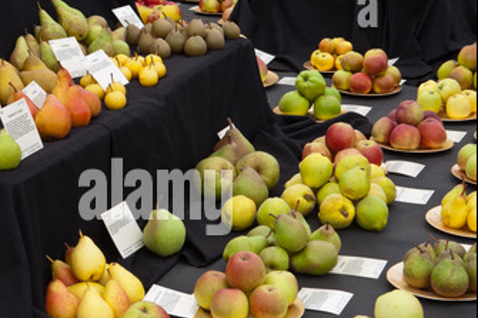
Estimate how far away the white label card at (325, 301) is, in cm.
256.7
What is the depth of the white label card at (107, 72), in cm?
325.0
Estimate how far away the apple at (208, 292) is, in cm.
246.3
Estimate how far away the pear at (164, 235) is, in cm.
286.7
